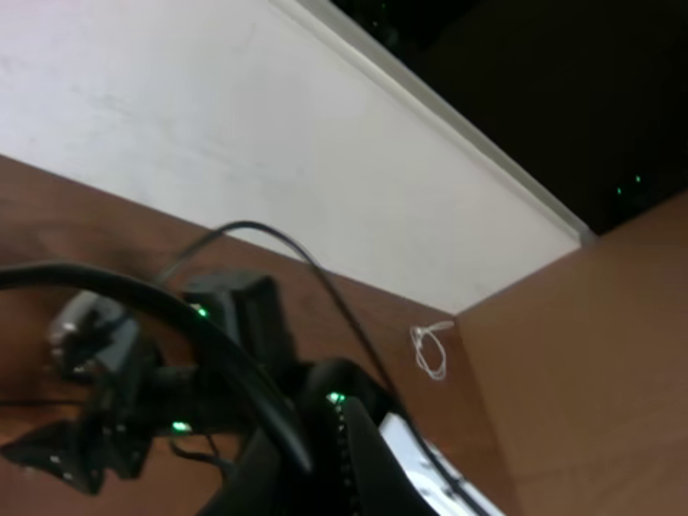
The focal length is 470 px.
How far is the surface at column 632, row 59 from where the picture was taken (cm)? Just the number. 105.1
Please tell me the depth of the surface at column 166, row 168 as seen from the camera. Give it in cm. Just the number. 62.6
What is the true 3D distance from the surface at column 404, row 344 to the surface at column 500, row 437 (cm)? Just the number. 34.1
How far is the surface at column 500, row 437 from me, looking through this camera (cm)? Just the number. 109.8
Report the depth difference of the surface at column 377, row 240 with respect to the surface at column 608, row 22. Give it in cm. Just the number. -16.3
